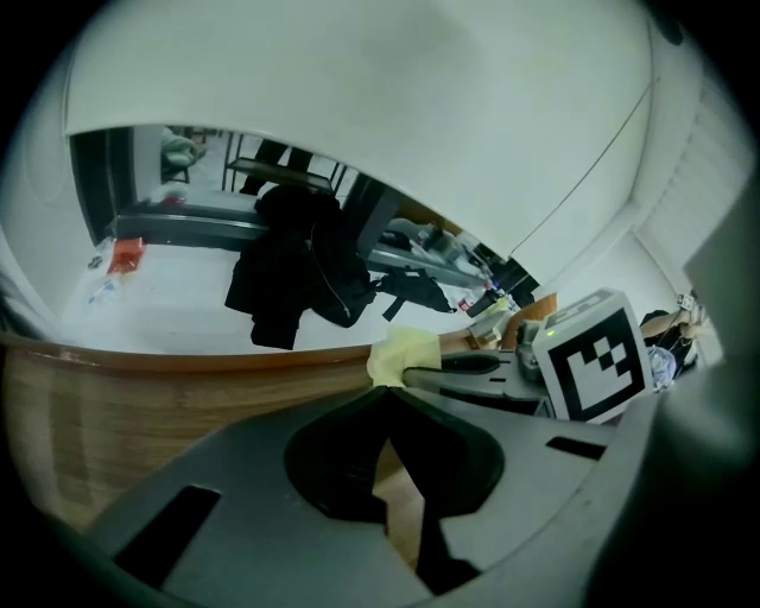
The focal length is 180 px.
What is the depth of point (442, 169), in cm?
38.9
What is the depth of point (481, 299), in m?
0.915
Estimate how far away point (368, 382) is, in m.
0.160
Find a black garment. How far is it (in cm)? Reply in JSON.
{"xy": [304, 265], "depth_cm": 44.6}
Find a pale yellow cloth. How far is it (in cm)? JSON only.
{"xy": [407, 347], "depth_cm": 17.8}
